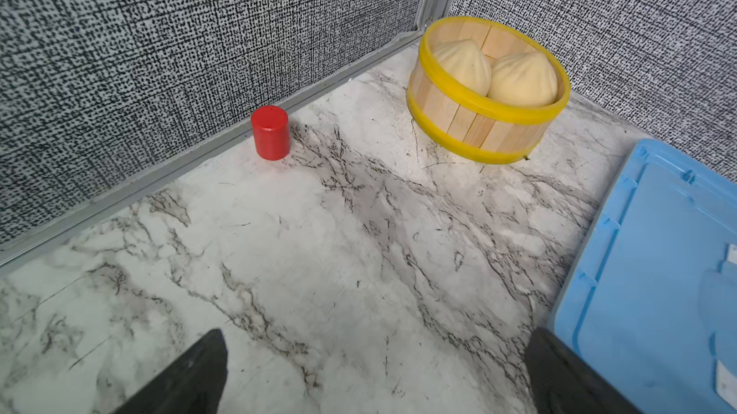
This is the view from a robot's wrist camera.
Is the blue lid to the right of the yellow steamer basket at [491, 132] or to the left of it, in the image? Answer: Right
Moving the gripper 100 millimetres ahead, are its fingertips carried past the red cup? Return a boolean. Answer: False
in the image, relative to the red cup, is the yellow steamer basket at [491, 132] left or right? Answer: Right
